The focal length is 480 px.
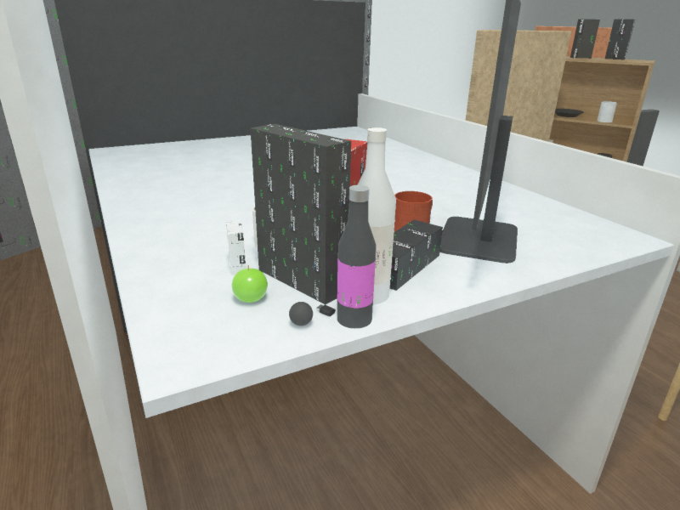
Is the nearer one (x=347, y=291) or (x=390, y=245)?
(x=347, y=291)

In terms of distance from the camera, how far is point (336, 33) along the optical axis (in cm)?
210.3

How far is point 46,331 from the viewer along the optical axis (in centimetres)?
219.6

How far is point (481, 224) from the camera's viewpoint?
1191mm

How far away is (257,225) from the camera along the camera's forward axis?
0.929 metres

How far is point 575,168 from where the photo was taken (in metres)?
1.320

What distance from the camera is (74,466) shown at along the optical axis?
154.0 cm

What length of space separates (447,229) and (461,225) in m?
0.045

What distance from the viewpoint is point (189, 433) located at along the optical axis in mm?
1669

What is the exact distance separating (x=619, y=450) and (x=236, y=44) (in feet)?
6.716

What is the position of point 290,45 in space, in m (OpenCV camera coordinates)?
(-0.209, -0.880, 2.032)

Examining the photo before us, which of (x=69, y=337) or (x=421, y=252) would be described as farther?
(x=421, y=252)

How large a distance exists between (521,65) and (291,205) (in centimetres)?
163.1

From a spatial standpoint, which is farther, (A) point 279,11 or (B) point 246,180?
(A) point 279,11

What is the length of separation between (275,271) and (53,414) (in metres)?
1.328

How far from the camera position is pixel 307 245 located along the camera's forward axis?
84.2 centimetres

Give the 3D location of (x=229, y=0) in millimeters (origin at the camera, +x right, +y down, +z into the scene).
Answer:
(-423, -978, 1859)
